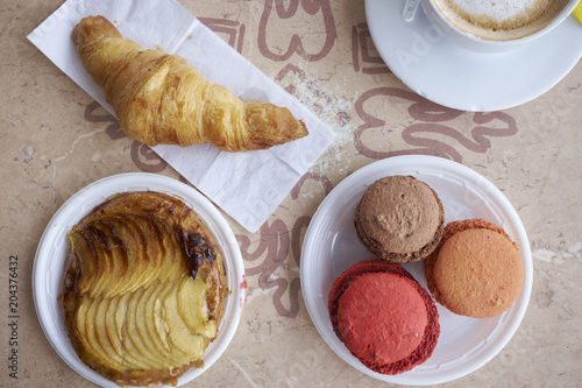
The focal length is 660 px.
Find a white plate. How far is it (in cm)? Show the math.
Position in the image: (347, 252)
Opposite edges: (331, 194), (508, 340)
Size in pixels = √((508 - 331)² + (340 - 194)²) = 229 px
Real size ≈ 14.4 cm
Depth = focal length · real size / size in pixels = 660 · 14.4 / 229 = 41.5 cm
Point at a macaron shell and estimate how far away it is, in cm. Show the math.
Position in the image: (421, 291)
Opposite edges: (348, 268), (427, 358)
Size in pixels = √((427 - 348)² + (358 - 268)²) = 120 px
Real size ≈ 7.1 cm
Depth = focal length · real size / size in pixels = 660 · 7.1 / 120 = 39.0 cm
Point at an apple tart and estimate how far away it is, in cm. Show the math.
Position in the image: (143, 289)
Opposite edges: (143, 191), (143, 385)
Size in pixels = 385 - 191 = 194 px
Real size ≈ 11.9 cm
Depth = focal length · real size / size in pixels = 660 · 11.9 / 194 = 40.5 cm
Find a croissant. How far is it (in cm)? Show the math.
Position in the image: (175, 96)
Opposite edges: (72, 37), (305, 135)
Size in pixels = √((305 - 72)² + (135 - 37)²) = 253 px
Real size ≈ 15.1 cm
Depth = focal length · real size / size in pixels = 660 · 15.1 / 253 = 39.4 cm
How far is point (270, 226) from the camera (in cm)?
42.8
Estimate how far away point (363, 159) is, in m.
0.43
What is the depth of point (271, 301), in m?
0.43
